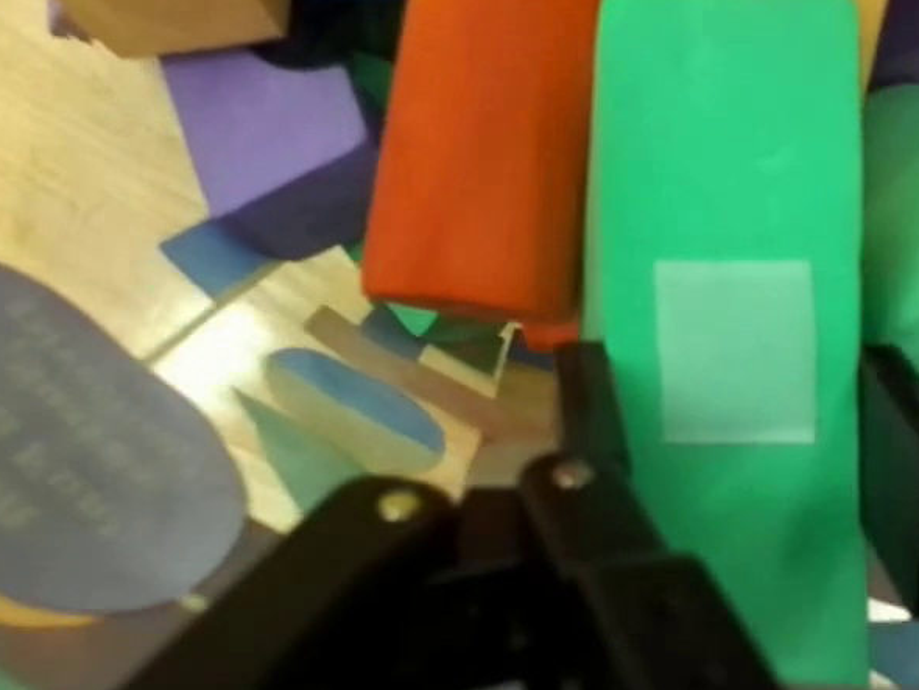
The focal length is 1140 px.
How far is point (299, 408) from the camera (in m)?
0.212
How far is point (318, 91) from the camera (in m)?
0.227
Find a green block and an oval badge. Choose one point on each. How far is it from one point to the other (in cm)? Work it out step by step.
Green block: pixel (731, 159), depth: about 16.2 cm
Oval badge: pixel (47, 438), depth: about 16.1 cm
Gap across the image: about 10.4 cm
Depth gap = 16.2 - 16.1 = 0.1 cm
Straight-line distance = sqrt(gap across the image^2 + depth gap^2) = sqrt(10.4^2 + 0.1^2) = 10.4 cm
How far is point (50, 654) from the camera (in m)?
0.137
